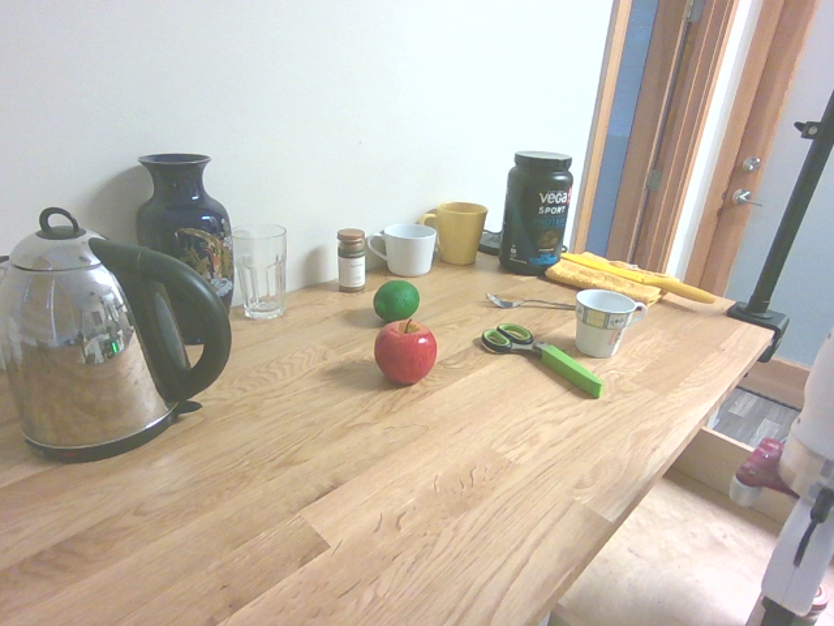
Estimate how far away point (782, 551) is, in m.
0.433
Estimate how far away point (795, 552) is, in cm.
42.2
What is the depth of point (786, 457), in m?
0.481
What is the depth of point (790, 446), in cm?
47.7
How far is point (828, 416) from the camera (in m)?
0.437
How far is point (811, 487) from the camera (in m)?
0.454
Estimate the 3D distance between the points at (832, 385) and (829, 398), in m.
0.012
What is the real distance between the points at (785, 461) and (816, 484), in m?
0.035
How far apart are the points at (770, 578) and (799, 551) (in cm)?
4.2
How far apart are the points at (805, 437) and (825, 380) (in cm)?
5.8
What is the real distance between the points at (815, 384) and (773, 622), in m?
0.241
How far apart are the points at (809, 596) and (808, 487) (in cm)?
9.0
